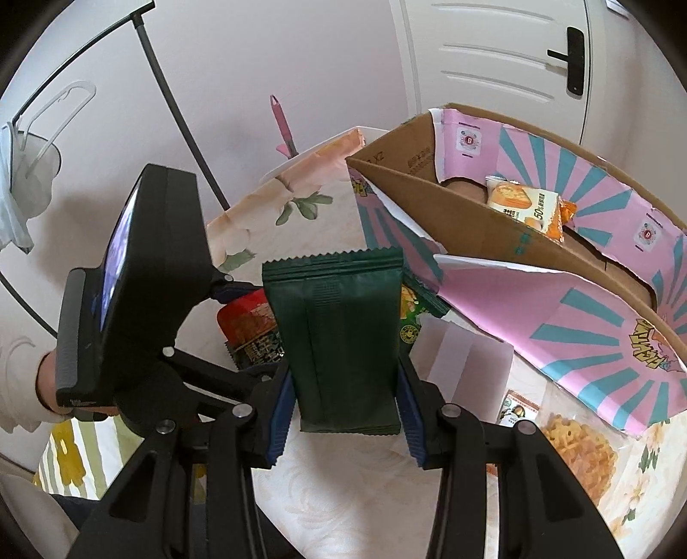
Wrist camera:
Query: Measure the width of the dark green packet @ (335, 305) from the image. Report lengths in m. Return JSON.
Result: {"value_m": 0.045}
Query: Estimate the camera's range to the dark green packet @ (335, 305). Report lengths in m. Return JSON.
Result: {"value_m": 0.093}
